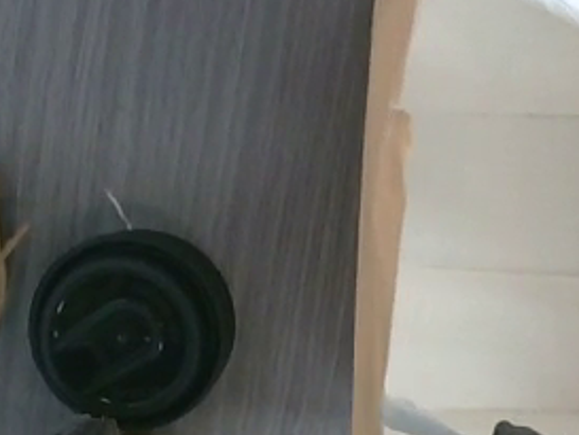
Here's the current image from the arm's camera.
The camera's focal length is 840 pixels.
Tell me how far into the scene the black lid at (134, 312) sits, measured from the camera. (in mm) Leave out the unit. 359
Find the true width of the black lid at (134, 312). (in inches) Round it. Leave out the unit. 3
